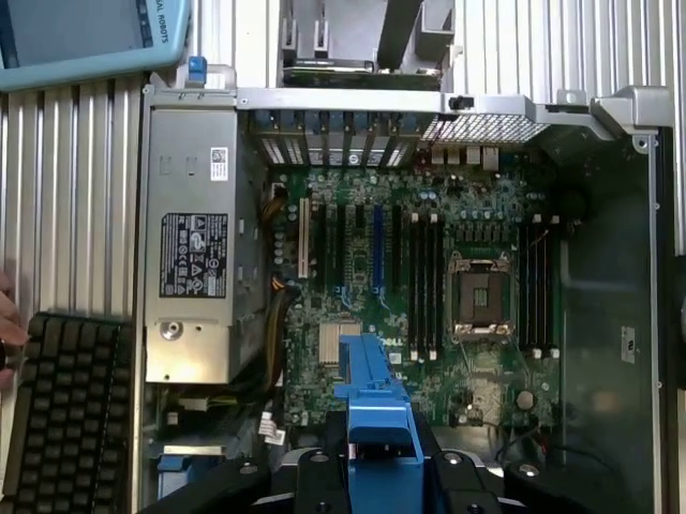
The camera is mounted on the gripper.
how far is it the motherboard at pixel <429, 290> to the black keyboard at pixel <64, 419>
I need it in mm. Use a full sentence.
The distance from the motherboard at pixel <429, 290> to the black keyboard at pixel <64, 419> is 418mm.
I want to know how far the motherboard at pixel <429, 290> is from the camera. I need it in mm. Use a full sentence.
The picture puts the motherboard at pixel <429, 290> at a depth of 469mm.
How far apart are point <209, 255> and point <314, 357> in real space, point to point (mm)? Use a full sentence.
A straight line from point <209, 255> to point <314, 357> would be 197mm long.
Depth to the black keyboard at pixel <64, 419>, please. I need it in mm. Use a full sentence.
The estimated depth of the black keyboard at pixel <64, 419> from the camera is 448mm.
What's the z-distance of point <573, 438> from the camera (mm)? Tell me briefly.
The range from the camera to point <573, 438> is 449mm.
